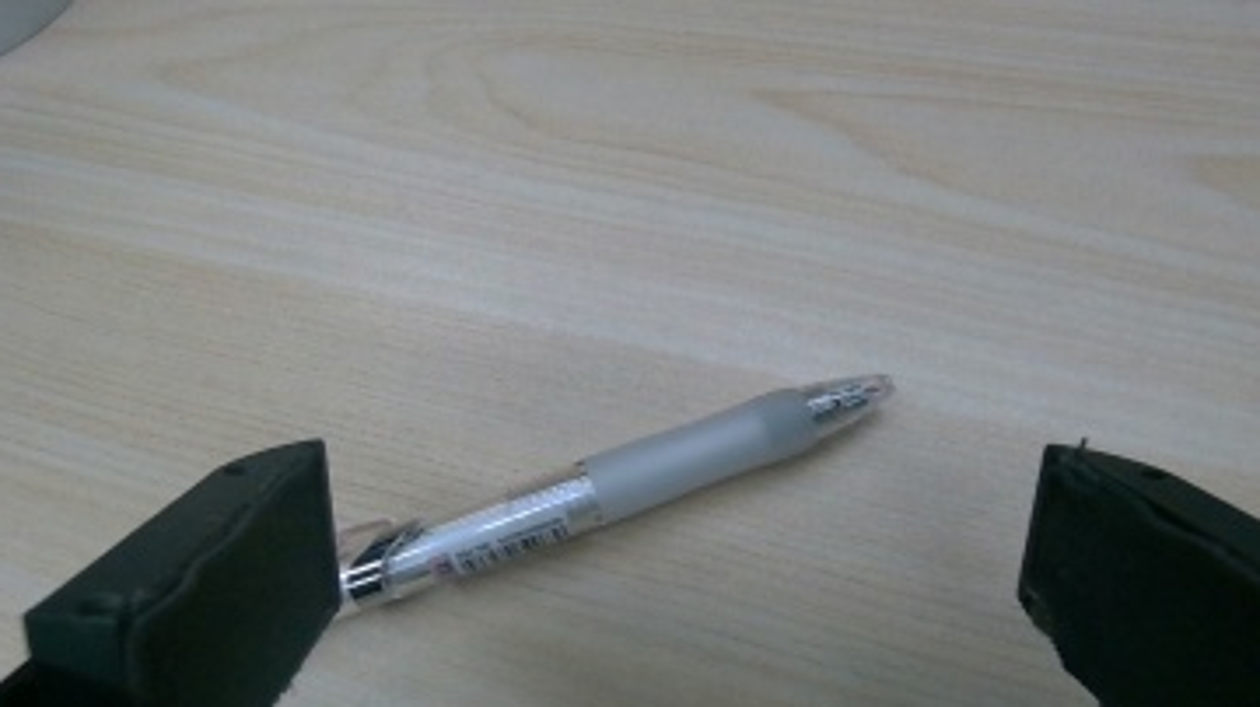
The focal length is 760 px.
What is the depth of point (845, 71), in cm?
17.2
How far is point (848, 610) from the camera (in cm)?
12.6
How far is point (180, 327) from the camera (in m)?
0.167
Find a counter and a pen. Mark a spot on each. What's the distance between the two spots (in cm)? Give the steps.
Counter: at (747, 180), depth ≈ 16.3 cm
Pen: at (617, 491), depth ≈ 13.0 cm
Difference in the image plane ≈ 7.0 cm
Depth difference = 16.3 − 13.0 = 3.3 cm
Total distance = √(difference in the image plane² + depth difference²) = √(7.0² + 3.3²) = 7.7 cm
